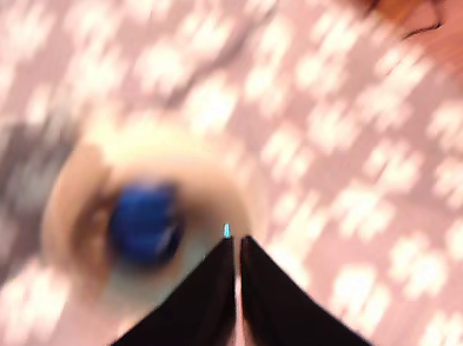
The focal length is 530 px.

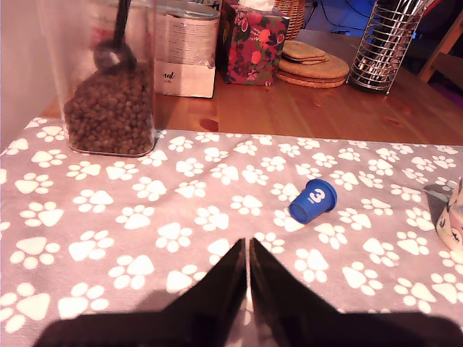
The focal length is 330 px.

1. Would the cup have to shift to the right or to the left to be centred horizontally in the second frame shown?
Left.
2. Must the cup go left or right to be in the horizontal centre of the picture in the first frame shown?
Right.
